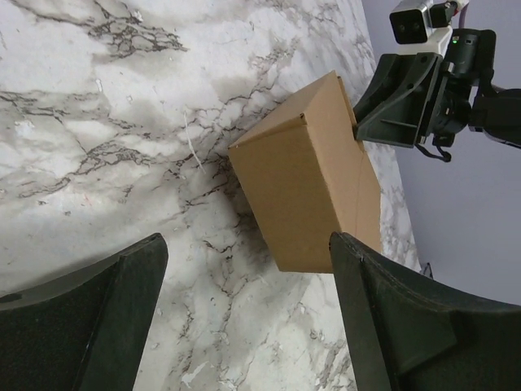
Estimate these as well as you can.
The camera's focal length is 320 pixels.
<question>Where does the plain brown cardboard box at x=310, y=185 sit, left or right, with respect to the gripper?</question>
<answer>Right</answer>
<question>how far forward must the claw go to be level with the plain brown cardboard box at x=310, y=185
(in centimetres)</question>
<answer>4.2 centimetres</answer>
